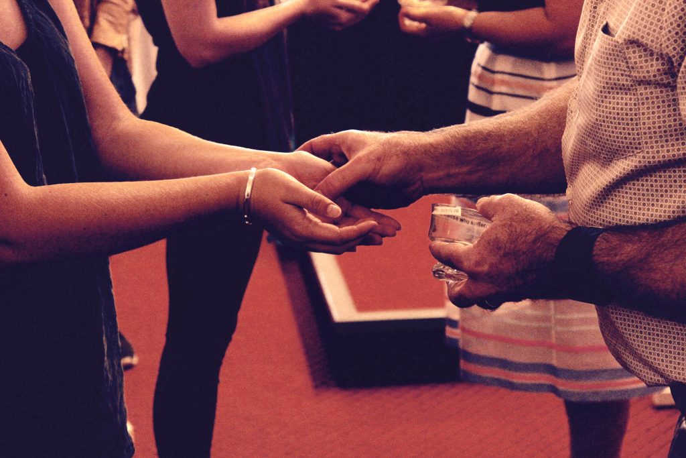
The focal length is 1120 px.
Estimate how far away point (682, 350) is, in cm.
106.4
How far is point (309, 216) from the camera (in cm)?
121.9
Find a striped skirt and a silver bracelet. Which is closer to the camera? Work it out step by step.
Striped skirt: pixel (534, 324), depth ≈ 160.4 cm
Silver bracelet: pixel (248, 196), depth ≈ 118.0 cm
Compare the depths: 118.0 < 160.4
Closer to the camera: silver bracelet
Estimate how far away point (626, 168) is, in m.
1.058
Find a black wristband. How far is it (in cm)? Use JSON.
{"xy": [579, 266], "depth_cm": 110.8}
